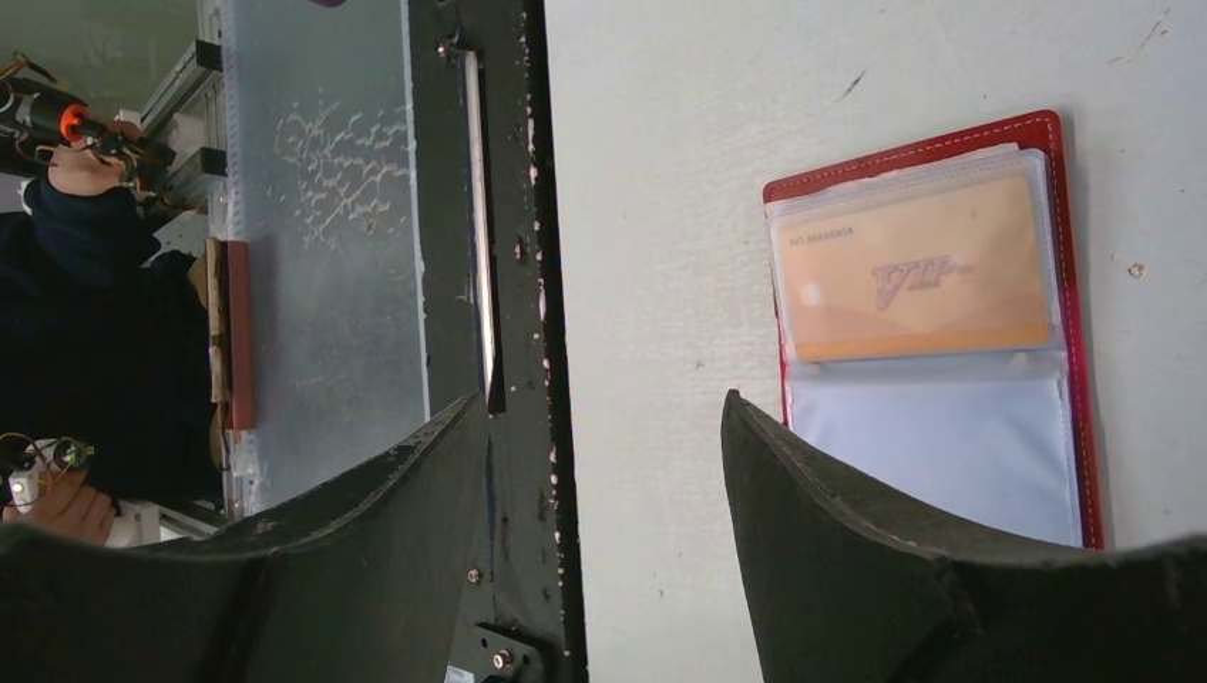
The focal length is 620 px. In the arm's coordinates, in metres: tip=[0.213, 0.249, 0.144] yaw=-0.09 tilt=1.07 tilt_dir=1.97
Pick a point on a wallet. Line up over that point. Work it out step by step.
Wallet: at (937, 369)
Where the gripper would land: (809, 382)
Error right in the image ≈ 0.048 m
Error up in the image ≈ 0.007 m
Image right, in the arm's axes = (cos(yaw), sin(yaw)) = (cos(-0.09), sin(-0.09)) = (0.996, -0.090)
Image up, in the arm's axes = (-sin(yaw), cos(yaw)) = (0.090, 0.996)
Move = error right × image right + error up × image up = 0.048 × (0.996, -0.090) + 0.007 × (0.090, 0.996) = (0.048, 0.003) m
New position = tip + move = (0.213, 0.249) + (0.048, 0.003) = (0.261, 0.252) m
Distance to move = √(0.048² + 0.003²) = 0.048 m
Lined up before the move (within 0.02 m)? 0.048 ≥ 0.02, so no
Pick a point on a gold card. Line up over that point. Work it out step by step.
Gold card: at (911, 276)
Where the gripper would land: (809, 382)
Error right in the image ≈ 0.040 m
Error up in the image ≈ 0.040 m
Image right, in the arm's axes = (cos(yaw), sin(yaw)) = (cos(-0.09), sin(-0.09)) = (0.996, -0.090)
Image up, in the arm's axes = (-sin(yaw), cos(yaw)) = (0.090, 0.996)
Move = error right × image right + error up × image up = 0.040 × (0.996, -0.090) + 0.040 × (0.090, 0.996) = (0.043, 0.036) m
New position = tip + move = (0.213, 0.249) + (0.043, 0.036) = (0.256, 0.285) m
Distance to move = √(0.043² + 0.036²) = 0.056 m
Lined up before the move (within 0.02 m)? 0.056 ≥ 0.02, so no
